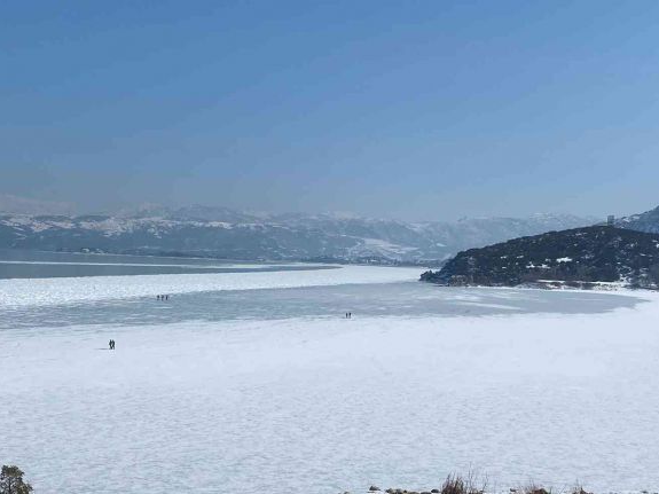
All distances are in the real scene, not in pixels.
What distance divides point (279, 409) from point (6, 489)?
37.2 ft

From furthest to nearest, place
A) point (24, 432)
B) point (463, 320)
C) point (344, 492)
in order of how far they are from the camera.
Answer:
point (463, 320), point (24, 432), point (344, 492)

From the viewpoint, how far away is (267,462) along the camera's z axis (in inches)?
678

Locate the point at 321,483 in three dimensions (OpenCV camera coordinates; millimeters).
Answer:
(-190, 5529, 15695)

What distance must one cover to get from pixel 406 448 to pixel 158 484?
7.00 metres

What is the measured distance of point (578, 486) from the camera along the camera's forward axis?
15.5m

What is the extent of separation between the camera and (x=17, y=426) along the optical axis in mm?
19974

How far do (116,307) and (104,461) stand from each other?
48186 mm

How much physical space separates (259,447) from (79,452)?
478 cm

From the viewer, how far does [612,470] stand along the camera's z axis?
17.1m

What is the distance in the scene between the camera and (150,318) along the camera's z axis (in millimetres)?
54046

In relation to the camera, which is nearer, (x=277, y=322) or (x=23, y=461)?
(x=23, y=461)

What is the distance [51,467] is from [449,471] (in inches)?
388

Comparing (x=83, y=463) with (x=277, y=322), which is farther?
(x=277, y=322)

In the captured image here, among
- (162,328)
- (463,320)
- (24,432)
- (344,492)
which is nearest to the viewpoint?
(344,492)

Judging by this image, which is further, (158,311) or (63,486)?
(158,311)

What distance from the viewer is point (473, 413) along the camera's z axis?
2326cm

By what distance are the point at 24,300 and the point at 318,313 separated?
30.7m

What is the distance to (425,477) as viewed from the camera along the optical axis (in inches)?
640

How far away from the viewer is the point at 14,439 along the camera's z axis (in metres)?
18.6

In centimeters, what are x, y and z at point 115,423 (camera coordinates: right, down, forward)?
(-669, 551, 2074)

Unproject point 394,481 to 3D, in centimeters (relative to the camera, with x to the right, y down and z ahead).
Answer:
(154, 555, 1588)

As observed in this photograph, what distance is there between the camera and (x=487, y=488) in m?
15.4
